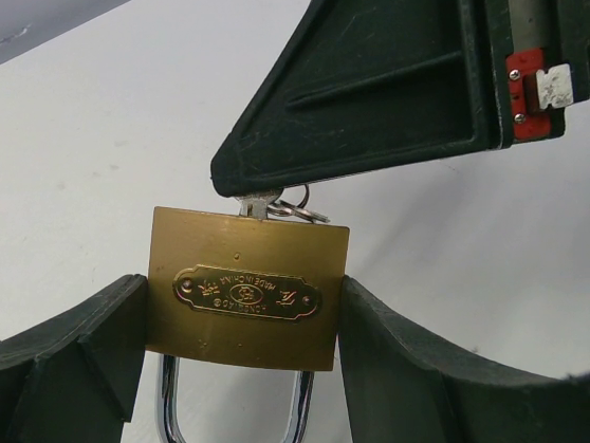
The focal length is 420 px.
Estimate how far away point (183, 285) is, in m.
0.137
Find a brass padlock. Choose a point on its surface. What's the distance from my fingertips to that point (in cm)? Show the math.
Where the fingertips would meet: pixel (243, 282), depth ≈ 15.0 cm
Brass padlock: pixel (245, 289), depth ≈ 13.6 cm
Ahead = object depth - fingertip depth = 13.6 - 15.0 = -1.4 cm
Right of the fingertips ≈ 0.1 cm
Down from the fingertips ≈ 0.1 cm
Distance = √(ahead² + right² + down²) = √((-1.4)² + 0.1² + 0.1²) = 1.4 cm
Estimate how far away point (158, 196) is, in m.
0.337
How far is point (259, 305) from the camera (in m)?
0.136
